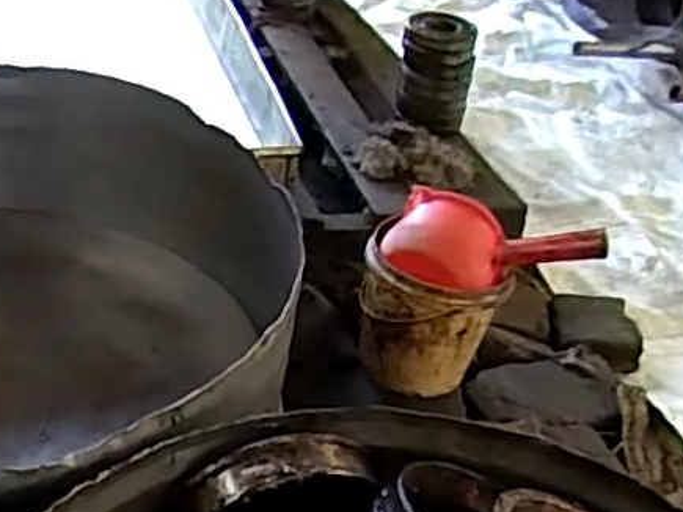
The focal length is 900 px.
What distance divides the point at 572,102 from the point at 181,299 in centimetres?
122.2

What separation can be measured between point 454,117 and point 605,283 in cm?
35.6

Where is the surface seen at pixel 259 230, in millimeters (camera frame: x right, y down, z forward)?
(-84, -27, 931)

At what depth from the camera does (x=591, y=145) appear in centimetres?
185.2

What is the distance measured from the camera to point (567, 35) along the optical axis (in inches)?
89.25

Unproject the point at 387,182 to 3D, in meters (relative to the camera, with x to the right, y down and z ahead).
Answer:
(0.067, -0.110, 1.387)

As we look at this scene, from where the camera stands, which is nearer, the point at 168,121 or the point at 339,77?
the point at 168,121

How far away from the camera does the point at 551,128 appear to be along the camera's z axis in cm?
187.1

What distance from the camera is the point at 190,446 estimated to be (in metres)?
0.590

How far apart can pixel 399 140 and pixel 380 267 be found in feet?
1.291

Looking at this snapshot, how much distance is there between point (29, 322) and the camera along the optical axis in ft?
3.052

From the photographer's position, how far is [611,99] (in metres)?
2.017

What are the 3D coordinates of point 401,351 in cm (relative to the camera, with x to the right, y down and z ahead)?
(7.2, 11.6, 110.7)

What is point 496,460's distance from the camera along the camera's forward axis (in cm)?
65.0

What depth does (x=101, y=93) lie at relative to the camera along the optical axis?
0.992 m

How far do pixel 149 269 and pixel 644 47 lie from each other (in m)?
1.370

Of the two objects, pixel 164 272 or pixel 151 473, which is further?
pixel 164 272

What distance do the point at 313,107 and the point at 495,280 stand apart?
610mm

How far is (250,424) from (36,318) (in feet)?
1.411

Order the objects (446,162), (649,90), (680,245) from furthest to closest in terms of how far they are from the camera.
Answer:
(649,90) → (680,245) → (446,162)

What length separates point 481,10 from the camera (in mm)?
2284

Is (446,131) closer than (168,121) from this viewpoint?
No

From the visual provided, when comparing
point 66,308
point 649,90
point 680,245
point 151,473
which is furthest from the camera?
point 649,90
